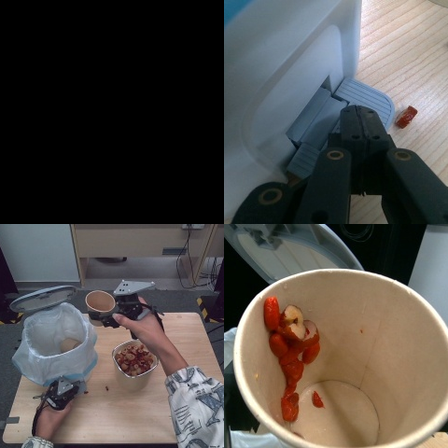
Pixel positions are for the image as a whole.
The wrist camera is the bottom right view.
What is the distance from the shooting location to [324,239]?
0.494 ft

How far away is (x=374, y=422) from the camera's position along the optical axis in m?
0.143

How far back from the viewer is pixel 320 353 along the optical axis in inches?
5.99

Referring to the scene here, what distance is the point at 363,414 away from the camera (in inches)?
5.88

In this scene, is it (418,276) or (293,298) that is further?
(418,276)

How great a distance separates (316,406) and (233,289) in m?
1.377

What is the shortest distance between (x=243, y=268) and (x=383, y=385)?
136.7 centimetres

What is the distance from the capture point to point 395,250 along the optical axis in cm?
123.0

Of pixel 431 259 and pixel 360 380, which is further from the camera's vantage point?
pixel 431 259

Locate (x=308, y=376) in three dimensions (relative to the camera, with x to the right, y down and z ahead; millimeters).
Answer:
(-22, 32, 159)

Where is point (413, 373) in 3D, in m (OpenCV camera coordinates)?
(0.035, 0.017, 0.096)

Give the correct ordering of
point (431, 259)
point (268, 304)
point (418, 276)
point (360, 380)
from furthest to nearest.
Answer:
1. point (418, 276)
2. point (431, 259)
3. point (360, 380)
4. point (268, 304)

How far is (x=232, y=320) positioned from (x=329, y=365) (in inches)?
57.63

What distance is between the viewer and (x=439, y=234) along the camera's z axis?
4.591 ft

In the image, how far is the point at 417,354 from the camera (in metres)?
0.094

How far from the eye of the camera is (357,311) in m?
0.122
